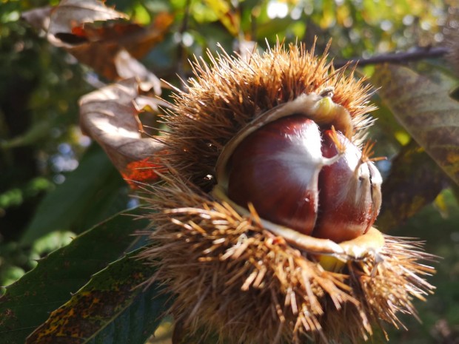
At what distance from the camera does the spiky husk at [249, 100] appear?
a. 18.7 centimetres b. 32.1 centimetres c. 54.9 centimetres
a. 18.7 centimetres
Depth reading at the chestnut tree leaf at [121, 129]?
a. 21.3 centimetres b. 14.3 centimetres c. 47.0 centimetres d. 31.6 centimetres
a. 21.3 centimetres
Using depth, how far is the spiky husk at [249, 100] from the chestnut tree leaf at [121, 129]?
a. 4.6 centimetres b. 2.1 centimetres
a. 4.6 centimetres
